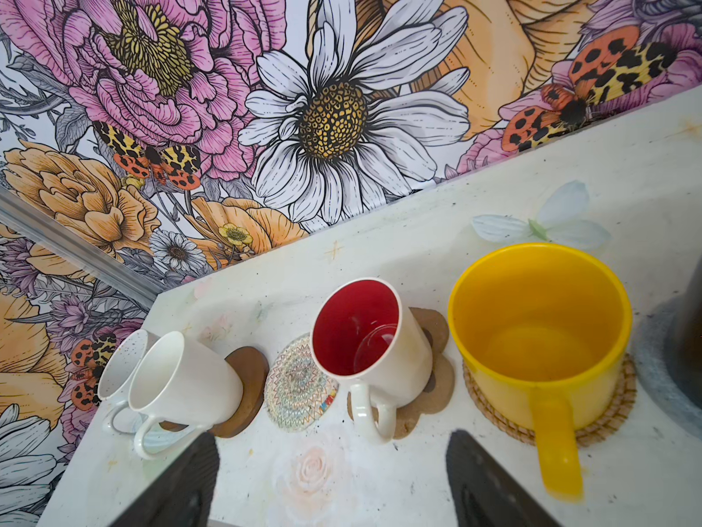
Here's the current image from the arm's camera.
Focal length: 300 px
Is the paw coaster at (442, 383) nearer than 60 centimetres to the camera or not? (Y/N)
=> Y.
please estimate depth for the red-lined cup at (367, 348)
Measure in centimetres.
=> It's roughly 29.6 centimetres from the lens.
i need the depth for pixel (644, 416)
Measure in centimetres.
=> Pixel (644, 416) sits about 19.5 centimetres away.
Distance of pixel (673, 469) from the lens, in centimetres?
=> Its depth is about 17.6 centimetres.
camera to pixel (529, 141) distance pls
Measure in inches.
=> Somewhere near 15.5 inches.
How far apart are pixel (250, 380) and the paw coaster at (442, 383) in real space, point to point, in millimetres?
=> 237 millimetres or so.
